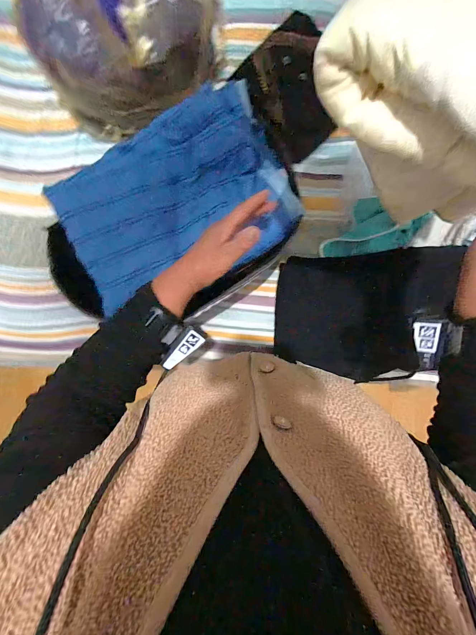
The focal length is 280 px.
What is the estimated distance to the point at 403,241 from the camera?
58.3cm

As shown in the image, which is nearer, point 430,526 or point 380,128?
point 430,526

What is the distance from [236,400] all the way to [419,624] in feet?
0.585

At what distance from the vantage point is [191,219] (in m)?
0.508

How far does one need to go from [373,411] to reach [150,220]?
449mm

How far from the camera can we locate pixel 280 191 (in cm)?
47.1

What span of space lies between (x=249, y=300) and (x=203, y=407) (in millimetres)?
404

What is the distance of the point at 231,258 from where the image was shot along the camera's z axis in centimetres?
34.4

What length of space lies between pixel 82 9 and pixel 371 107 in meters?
0.573

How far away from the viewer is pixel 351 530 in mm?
174

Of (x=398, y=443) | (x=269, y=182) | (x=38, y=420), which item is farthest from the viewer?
(x=269, y=182)

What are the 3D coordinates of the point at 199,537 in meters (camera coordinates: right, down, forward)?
(-0.022, 0.129, 0.166)

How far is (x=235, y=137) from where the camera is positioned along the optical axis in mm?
480

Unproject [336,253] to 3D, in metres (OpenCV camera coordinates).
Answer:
(0.221, -0.144, 0.634)

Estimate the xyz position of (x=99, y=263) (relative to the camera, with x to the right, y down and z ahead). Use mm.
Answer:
(-235, -92, 478)

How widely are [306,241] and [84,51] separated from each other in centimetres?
53.5

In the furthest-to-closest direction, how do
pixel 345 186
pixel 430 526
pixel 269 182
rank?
pixel 345 186
pixel 269 182
pixel 430 526

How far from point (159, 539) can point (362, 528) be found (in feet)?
0.406

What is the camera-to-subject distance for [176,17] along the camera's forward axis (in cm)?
49.0

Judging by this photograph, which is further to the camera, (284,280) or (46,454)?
(284,280)

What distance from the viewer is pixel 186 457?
0.213m

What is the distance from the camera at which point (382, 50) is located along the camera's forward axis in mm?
178

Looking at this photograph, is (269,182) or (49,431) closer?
(49,431)
